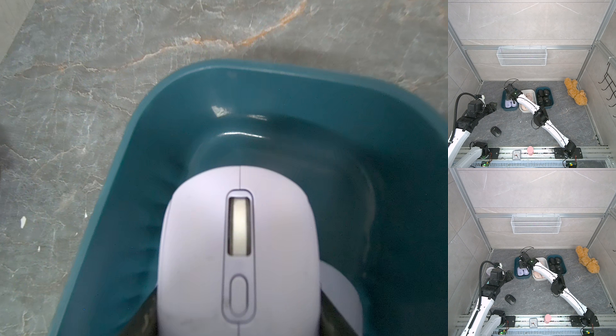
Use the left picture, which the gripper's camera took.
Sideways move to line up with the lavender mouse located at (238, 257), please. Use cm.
Left 0.1 centimeters
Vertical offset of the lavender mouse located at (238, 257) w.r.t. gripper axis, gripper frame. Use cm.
Up 3.3 centimeters
